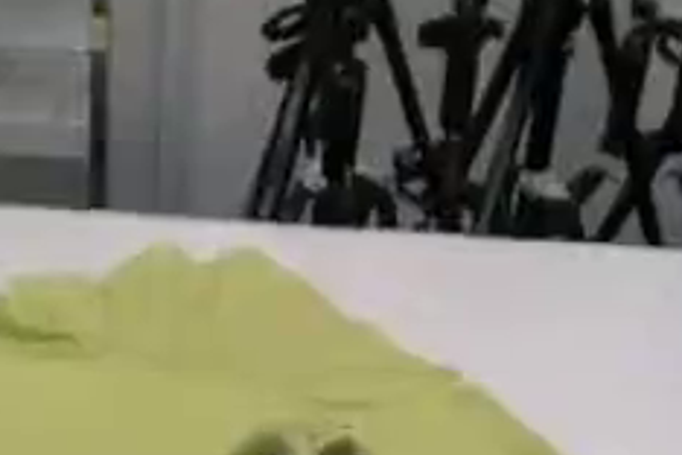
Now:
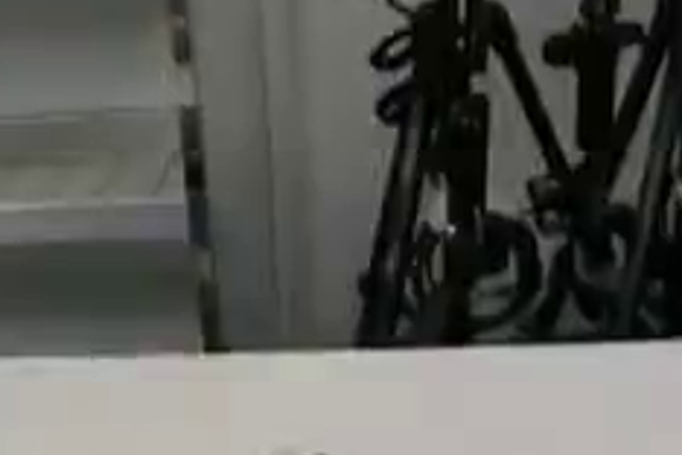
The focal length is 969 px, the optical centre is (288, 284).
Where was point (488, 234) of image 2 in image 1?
[356, 192]
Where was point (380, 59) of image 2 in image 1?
[272, 29]
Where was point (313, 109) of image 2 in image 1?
[202, 73]
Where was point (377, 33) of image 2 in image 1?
[272, 5]
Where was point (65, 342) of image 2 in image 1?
out of view
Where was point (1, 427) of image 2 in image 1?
out of view
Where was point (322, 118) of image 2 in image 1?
[209, 82]
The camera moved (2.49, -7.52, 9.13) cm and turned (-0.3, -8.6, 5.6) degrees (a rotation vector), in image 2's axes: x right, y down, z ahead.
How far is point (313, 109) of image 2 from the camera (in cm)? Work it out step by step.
Same point in image 1: (202, 73)
Lens distortion: small
Without the rotation = (202, 73) rotated by (0.3, 8.6, -5.6) degrees = (327, 71)
Disparity in y = 71 − 109 = -38 px
Pixels from centre = 71 − 284 = -213 px
Depth = (focal length × move down − pixels from centre × move ahead) ÷ disparity = (969 × (-7.52) − (-213) × 9.13) ÷ (-38) = (-7286.88 − (-1944.69)) ÷ (-38) = -5342.19 ÷ (-38) = 140.6 cm
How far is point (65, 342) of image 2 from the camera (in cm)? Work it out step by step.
Same point in image 1: out of view, so can't triangulate
Estimated depth ≈ 138.5 cm
